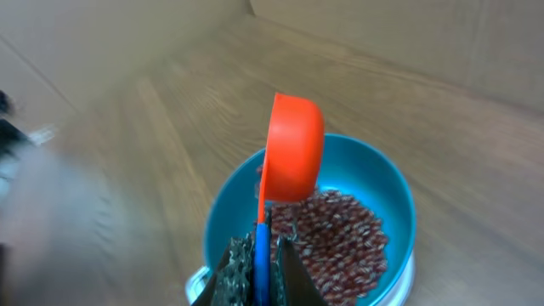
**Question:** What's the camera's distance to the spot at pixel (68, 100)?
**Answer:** Maybe 0.814 meters.

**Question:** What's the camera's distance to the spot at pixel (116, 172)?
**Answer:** Maybe 0.541 meters.

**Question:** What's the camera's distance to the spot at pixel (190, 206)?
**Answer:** Maybe 0.411 meters.

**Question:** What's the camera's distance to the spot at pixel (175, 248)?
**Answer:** Maybe 0.367 meters.

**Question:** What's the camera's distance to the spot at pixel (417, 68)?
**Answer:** Maybe 0.434 meters.

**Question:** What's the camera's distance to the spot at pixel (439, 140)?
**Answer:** Maybe 0.339 meters.

